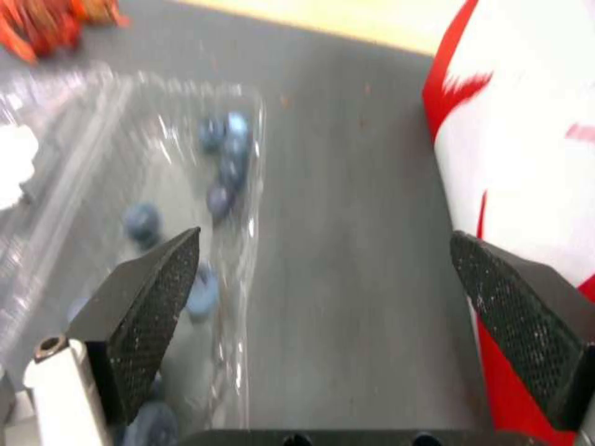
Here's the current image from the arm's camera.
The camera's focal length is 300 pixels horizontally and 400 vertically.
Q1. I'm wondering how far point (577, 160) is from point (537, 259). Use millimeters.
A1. 33 millimeters

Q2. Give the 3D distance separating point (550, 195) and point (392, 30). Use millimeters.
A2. 335 millimeters

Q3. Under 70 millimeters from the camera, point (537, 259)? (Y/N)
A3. N

